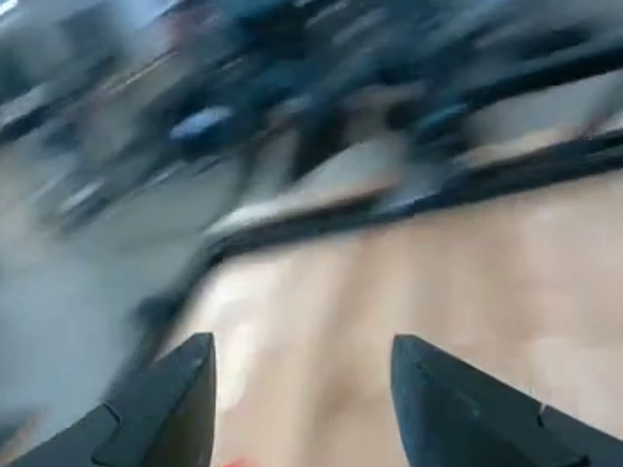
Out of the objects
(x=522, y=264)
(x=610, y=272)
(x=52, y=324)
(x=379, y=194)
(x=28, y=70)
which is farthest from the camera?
(x=28, y=70)

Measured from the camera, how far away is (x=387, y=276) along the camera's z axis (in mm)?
646

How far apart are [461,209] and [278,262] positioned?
0.815 feet

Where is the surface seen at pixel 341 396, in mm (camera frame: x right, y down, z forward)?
(26, 148, 501)

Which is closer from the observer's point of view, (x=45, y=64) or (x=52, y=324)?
(x=52, y=324)

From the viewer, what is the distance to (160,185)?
409.5cm

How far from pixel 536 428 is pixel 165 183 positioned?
13.710ft

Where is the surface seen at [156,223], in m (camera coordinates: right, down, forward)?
(-1.010, -0.066, 3.528)

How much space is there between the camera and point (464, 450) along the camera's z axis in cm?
7.8

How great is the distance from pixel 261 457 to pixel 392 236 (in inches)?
13.67

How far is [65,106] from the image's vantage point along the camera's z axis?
148.47 inches

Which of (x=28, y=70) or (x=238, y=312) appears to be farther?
(x=28, y=70)

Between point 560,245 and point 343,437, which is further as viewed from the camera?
point 560,245

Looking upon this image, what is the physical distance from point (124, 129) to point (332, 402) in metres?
3.755

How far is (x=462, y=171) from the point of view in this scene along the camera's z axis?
75.4 centimetres

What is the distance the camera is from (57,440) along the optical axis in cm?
6.0

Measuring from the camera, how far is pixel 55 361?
2530mm

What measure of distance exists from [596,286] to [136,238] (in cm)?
327.5

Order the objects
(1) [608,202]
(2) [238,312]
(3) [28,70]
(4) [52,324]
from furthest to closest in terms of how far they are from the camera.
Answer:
1. (3) [28,70]
2. (4) [52,324]
3. (2) [238,312]
4. (1) [608,202]

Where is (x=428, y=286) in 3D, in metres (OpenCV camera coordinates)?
(0.122, 0.057, 0.602)

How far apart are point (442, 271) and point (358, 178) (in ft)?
0.968

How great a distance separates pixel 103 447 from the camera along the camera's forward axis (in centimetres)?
6.0

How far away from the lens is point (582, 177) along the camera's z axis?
687mm
